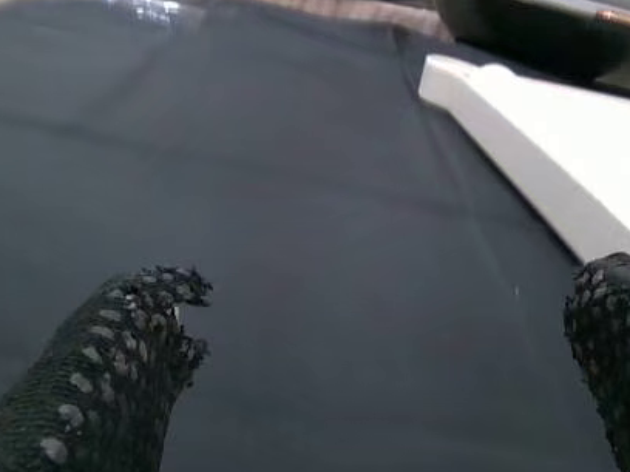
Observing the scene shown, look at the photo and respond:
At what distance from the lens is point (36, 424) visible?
6.2cm

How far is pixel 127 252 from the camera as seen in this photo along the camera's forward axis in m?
0.27

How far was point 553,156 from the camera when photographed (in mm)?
406

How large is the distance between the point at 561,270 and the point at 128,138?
25.5 cm

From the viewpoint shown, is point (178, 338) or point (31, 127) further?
point (31, 127)

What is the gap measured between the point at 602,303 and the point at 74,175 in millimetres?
283

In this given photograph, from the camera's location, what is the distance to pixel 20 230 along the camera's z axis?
0.27m

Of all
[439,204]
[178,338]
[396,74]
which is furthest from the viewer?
[396,74]

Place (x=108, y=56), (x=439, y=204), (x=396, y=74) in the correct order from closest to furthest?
1. (x=439, y=204)
2. (x=108, y=56)
3. (x=396, y=74)

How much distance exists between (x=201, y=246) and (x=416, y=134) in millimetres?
253

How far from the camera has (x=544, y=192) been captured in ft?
1.32

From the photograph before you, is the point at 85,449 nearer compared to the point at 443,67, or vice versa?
the point at 85,449

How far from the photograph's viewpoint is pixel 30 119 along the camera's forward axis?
36.3 centimetres

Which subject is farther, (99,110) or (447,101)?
(447,101)

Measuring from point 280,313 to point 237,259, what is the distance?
4.2cm

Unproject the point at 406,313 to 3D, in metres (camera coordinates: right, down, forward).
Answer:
(0.040, 0.033, 0.268)

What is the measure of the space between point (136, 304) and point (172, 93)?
390mm

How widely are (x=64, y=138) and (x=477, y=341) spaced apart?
0.806 feet

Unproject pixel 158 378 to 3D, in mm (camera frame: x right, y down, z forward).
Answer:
(-21, 19, 84)

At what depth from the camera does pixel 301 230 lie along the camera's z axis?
0.32m

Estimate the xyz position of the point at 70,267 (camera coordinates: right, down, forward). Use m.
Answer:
(-0.097, 0.013, 0.253)

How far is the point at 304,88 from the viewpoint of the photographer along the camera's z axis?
0.53 meters

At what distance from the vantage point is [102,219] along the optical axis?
0.29 meters
